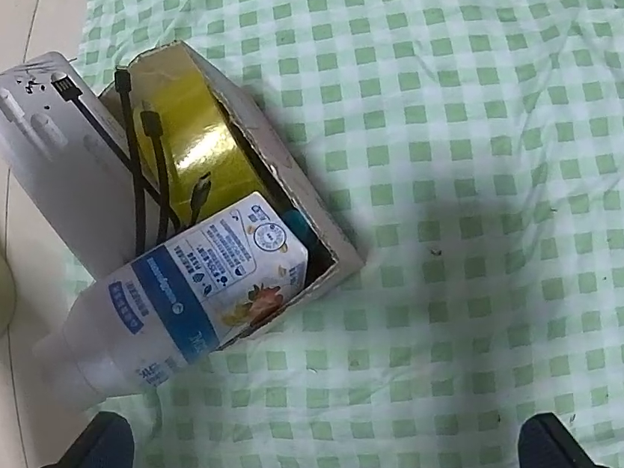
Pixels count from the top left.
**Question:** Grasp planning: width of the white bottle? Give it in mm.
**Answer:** ~49 mm.

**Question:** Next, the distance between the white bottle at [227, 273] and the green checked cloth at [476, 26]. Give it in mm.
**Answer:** ~241 mm.

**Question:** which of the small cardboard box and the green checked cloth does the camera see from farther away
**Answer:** The green checked cloth.

